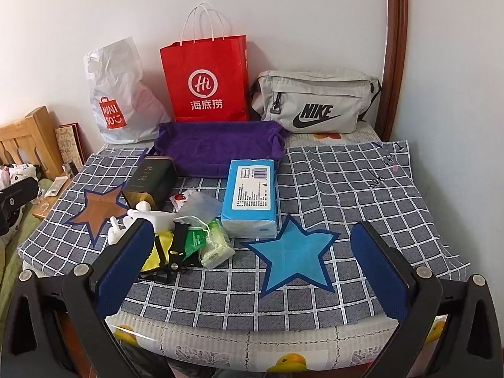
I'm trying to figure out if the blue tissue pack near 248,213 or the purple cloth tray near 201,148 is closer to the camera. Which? The blue tissue pack
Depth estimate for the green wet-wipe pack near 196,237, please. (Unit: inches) 14.0 inches
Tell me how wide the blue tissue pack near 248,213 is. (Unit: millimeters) 89 millimeters
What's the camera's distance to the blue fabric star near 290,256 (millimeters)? 351 millimeters
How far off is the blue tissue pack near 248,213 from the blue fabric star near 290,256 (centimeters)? 10.0 centimeters
